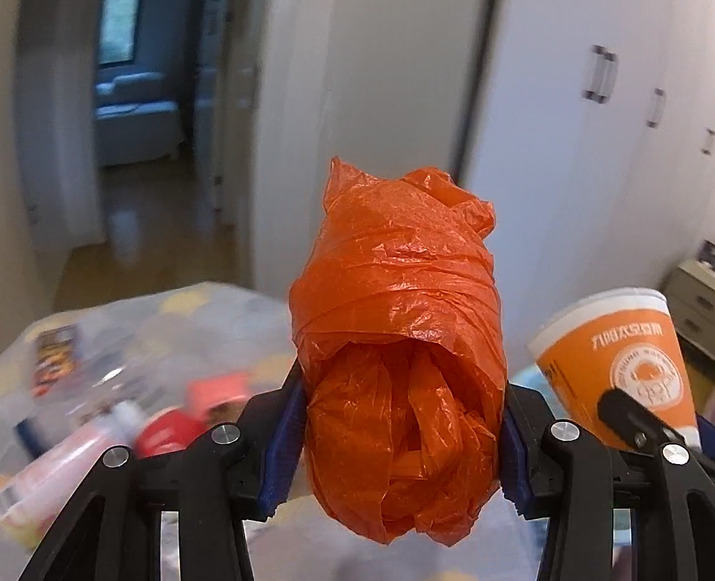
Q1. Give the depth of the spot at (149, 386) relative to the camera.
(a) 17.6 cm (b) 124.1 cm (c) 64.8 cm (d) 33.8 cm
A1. d

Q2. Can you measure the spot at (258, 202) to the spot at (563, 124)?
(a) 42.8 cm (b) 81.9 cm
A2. b

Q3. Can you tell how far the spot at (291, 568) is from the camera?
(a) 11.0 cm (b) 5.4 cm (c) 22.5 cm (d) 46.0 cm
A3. c

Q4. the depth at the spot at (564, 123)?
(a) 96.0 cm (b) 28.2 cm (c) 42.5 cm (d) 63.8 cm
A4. d

